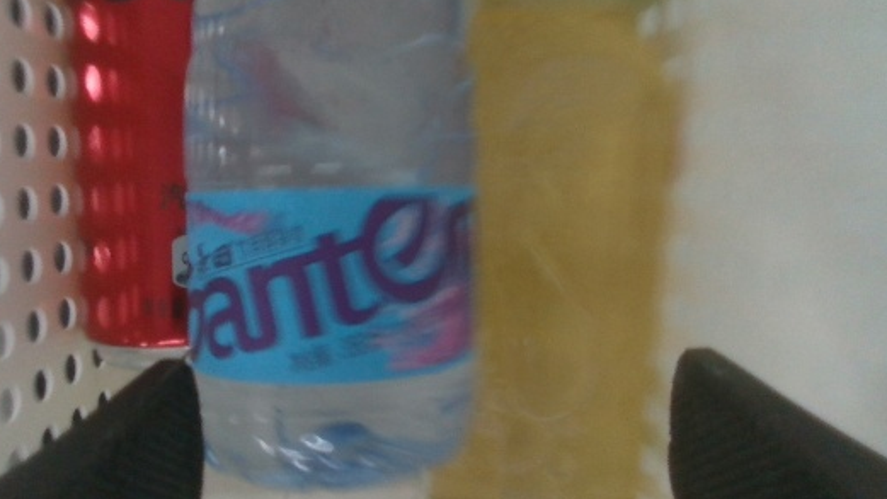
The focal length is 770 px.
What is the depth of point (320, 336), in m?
0.16
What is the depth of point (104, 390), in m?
0.23
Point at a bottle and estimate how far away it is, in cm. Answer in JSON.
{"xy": [336, 242], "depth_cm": 15.4}
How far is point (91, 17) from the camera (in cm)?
20.8
